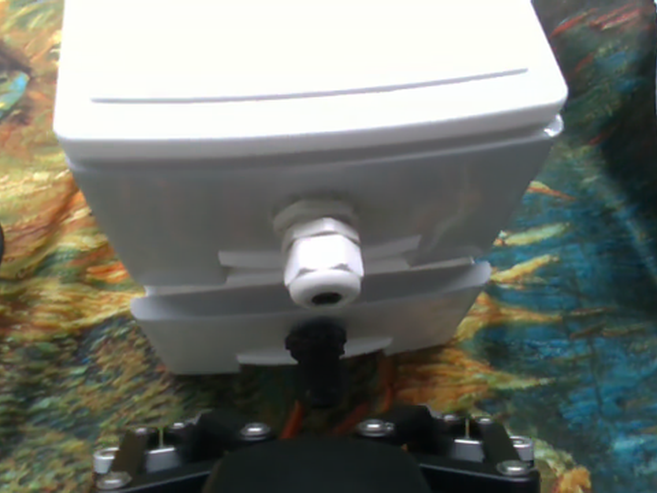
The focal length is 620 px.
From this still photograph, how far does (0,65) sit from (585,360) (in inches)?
17.55

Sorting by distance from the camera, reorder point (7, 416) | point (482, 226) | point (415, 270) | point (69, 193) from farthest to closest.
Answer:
1. point (69, 193)
2. point (7, 416)
3. point (415, 270)
4. point (482, 226)

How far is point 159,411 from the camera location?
0.333 meters

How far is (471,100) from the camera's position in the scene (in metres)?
0.194

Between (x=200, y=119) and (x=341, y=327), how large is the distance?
5.09 inches

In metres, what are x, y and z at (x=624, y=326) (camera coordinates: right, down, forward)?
(0.175, 0.047, 0.368)

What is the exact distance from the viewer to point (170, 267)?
24.5 cm

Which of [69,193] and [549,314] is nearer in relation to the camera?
[549,314]

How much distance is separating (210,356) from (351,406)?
0.083 meters

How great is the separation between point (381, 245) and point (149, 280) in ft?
0.316

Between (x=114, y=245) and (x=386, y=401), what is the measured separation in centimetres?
17.9

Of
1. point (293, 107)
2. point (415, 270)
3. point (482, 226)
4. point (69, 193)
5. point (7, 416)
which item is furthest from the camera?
point (69, 193)

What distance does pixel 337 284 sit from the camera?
19.5cm

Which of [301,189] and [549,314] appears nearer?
[301,189]

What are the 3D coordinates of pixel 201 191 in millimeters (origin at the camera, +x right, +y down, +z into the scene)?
(-41, -18, 200)

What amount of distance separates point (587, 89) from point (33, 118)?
1.243ft

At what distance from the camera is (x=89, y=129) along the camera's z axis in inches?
7.25

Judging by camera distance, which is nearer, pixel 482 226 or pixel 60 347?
pixel 482 226

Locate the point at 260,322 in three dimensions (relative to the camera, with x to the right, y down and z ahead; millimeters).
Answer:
(-30, 34, 276)

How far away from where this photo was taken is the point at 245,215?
0.700 ft

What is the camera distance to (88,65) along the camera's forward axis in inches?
7.65

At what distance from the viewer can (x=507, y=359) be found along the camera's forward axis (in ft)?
1.165

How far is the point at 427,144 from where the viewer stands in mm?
194
